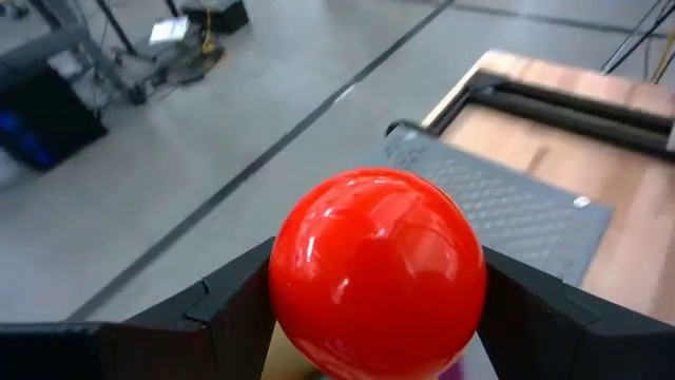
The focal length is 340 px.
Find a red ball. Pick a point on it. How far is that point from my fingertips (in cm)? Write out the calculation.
Where the fingertips would meet: at (372, 253), depth ≈ 11.0 cm
Red ball: at (378, 273), depth ≈ 6.8 cm
Forward = object depth − fingertip depth = 6.8 − 11.0 = -4.2 cm
Right of the fingertips ≈ -0.3 cm
Down from the fingertips ≈ -0.3 cm
Distance = √(forward² + right² + down²) = √((-4.2)² + (-0.3)² + (-0.3)²) = 4.2 cm
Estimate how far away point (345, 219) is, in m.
0.07
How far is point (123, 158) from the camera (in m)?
2.14
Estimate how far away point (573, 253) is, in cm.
26.0
